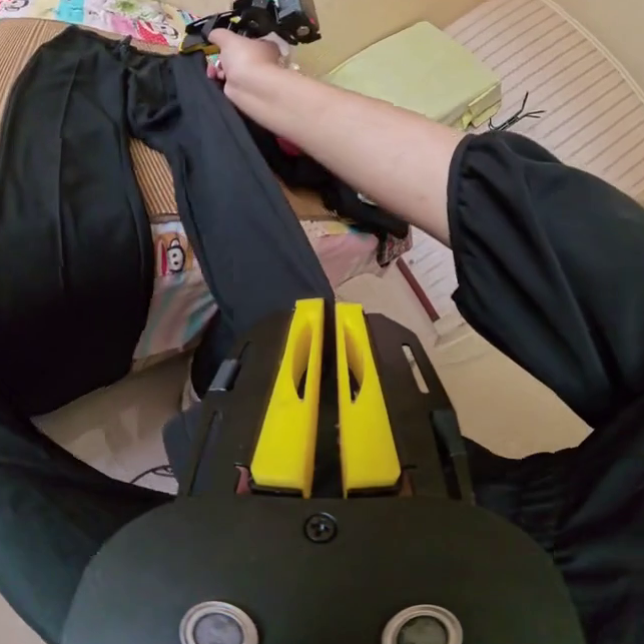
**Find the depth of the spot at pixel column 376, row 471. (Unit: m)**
0.064 meters.

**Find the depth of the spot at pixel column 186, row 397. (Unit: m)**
0.784 meters.

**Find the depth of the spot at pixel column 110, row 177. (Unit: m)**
0.271 meters.

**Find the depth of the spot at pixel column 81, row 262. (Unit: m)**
0.241 meters.

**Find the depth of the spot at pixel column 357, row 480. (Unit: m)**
0.062 meters.

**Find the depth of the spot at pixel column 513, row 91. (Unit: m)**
1.361 meters.

